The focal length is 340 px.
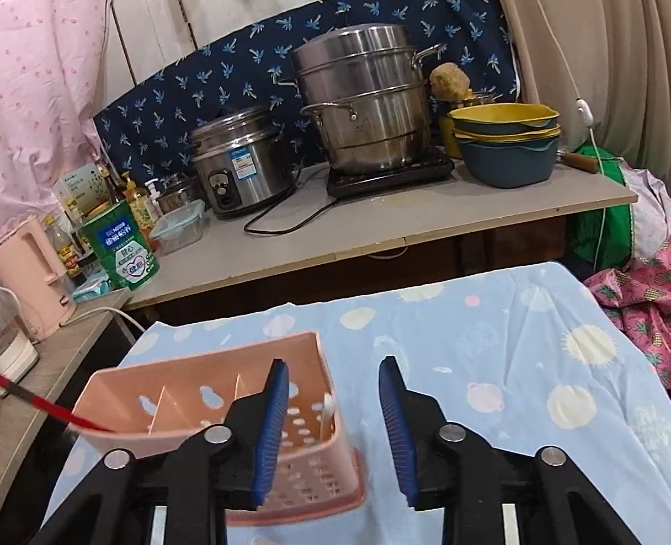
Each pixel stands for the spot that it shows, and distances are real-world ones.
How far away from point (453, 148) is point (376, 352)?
2.131 ft

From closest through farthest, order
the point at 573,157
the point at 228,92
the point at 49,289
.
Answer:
the point at 49,289 → the point at 573,157 → the point at 228,92

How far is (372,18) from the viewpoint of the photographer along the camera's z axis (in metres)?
0.803

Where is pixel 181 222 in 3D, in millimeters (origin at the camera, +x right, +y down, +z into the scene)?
(-374, -125, 768)

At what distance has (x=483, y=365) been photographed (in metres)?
0.313

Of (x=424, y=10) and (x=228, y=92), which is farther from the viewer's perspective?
(x=228, y=92)

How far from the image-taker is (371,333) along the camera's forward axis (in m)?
0.396

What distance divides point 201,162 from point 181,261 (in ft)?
0.867

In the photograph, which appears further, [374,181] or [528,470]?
[374,181]

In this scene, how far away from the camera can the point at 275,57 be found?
2.868ft

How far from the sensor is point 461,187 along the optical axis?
0.659 meters

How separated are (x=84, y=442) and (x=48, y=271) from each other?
435 mm

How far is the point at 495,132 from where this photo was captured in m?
0.531

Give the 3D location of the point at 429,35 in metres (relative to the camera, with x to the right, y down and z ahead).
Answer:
(0.279, -0.713, 0.817)

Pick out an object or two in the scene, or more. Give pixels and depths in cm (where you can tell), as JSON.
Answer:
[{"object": "blue spotted tablecloth", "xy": [525, 356], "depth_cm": 30.5}, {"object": "red chopstick", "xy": [39, 400]}, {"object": "pink perforated utensil holder", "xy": [221, 411]}, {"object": "white spoon handle", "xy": [329, 402], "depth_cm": 19.1}]

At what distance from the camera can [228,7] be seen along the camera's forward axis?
864mm

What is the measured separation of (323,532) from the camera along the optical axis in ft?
0.684

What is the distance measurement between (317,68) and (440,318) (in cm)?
54.3
